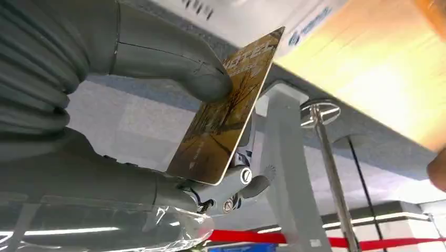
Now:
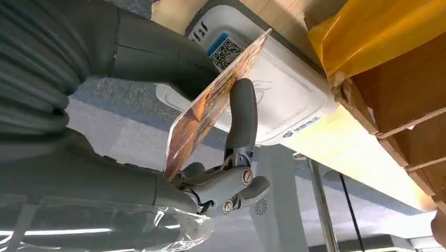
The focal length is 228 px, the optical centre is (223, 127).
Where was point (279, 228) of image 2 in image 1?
[288, 192]
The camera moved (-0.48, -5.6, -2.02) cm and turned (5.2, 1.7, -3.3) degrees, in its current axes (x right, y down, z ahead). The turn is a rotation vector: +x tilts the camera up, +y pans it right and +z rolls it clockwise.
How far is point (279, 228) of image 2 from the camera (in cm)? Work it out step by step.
Same point in image 1: (288, 192)
Lens distortion: small
With the camera's turn undone = (288, 192) rotated by (-5.2, -1.7, 3.3) degrees = (278, 218)
Parallax in y = 218 - 228 = -10 px
Pixels from centre = 218 - 127 = 91 px
Depth = (focal length * move down - pixels from centre * move ahead) / parallax = (228 * (-5.6) - 91 * (-2.02)) / (-10) = (-1276.8 - (-183.82)) / (-10) = -1092.98 / (-10) = 109.3 cm
